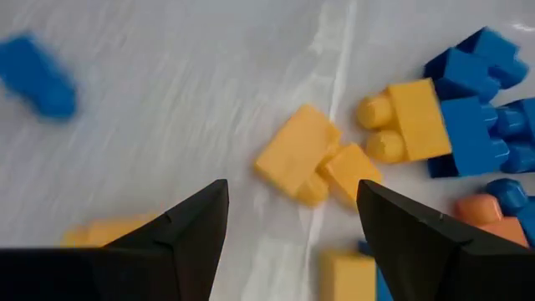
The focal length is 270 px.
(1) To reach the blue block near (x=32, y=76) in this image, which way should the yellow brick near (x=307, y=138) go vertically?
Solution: up
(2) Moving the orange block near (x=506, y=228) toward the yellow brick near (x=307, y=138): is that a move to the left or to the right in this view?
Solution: left
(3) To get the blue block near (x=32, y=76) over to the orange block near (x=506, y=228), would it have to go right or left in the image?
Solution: right
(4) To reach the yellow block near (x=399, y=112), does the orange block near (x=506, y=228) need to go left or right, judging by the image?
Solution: left
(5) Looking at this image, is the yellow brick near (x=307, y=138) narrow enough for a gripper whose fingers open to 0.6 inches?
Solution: no
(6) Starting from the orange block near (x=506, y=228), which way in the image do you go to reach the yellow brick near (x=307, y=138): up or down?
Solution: up
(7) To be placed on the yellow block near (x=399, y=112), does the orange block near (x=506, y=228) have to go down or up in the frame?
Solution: up
